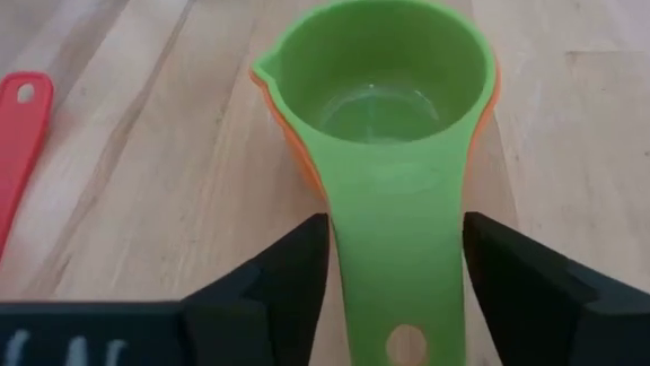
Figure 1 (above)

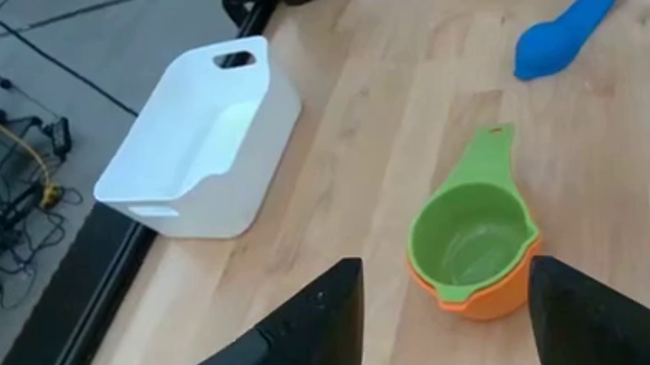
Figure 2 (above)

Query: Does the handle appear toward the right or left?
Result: Right
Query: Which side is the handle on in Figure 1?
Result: Left
